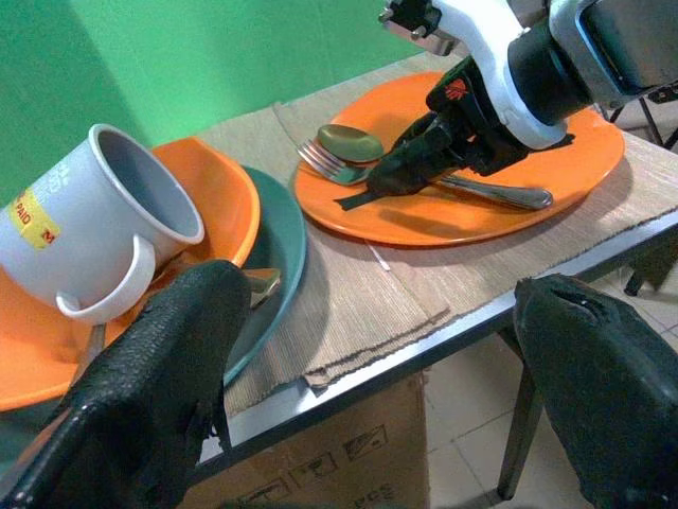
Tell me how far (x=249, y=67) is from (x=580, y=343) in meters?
0.436

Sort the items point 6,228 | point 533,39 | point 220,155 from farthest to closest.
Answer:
point 220,155, point 6,228, point 533,39

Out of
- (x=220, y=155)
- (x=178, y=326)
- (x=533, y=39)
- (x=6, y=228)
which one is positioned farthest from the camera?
(x=220, y=155)

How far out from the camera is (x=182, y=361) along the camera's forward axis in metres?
0.068

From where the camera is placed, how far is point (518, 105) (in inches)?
7.55

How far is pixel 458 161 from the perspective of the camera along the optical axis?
22.8 centimetres

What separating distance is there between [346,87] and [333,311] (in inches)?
12.12

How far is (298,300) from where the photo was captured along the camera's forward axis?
262 mm

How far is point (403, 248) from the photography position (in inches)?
10.86

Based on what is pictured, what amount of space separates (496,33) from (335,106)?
0.884ft

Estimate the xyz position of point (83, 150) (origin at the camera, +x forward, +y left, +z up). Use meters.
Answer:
(0.218, 0.132, 0.054)

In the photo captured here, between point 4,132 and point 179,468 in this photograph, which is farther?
point 4,132

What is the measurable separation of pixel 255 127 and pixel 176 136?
86 millimetres

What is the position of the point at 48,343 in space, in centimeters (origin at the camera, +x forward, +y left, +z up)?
(23.5, 16.1, -4.7)

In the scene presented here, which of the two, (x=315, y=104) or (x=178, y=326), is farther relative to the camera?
(x=315, y=104)

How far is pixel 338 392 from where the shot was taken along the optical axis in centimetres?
22.0

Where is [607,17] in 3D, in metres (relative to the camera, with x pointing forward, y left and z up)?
(0.159, -0.098, 0.089)

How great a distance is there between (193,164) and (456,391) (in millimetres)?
756

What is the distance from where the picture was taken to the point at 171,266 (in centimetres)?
24.6

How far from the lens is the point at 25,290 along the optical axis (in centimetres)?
21.8

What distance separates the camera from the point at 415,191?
0.274 meters

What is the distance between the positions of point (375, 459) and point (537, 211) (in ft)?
1.230

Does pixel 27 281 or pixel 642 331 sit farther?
pixel 27 281
